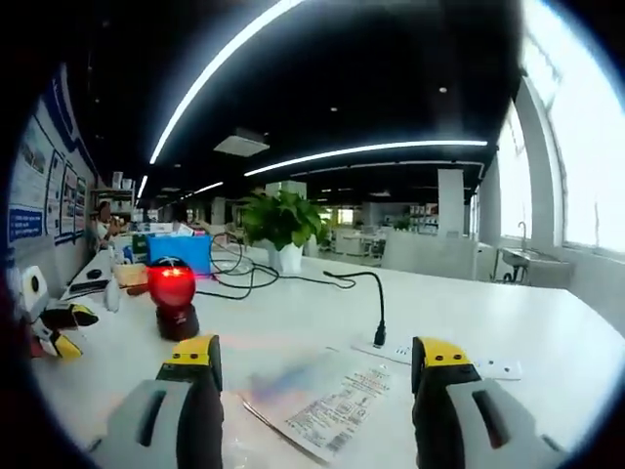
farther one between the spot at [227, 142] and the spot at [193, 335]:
The spot at [227, 142]
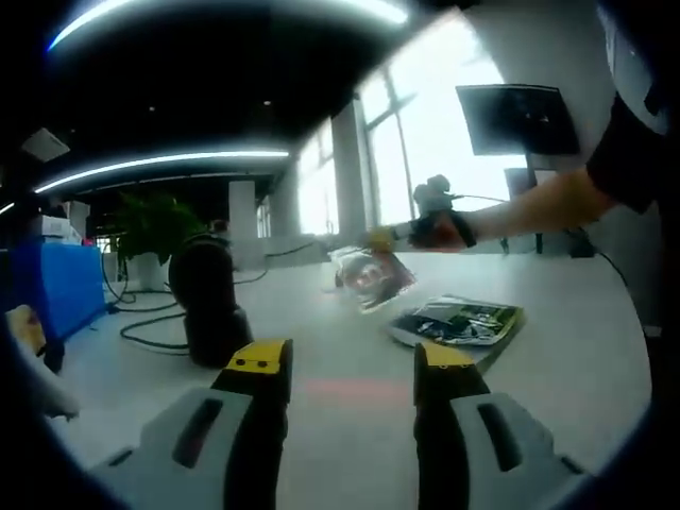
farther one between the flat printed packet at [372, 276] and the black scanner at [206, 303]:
The flat printed packet
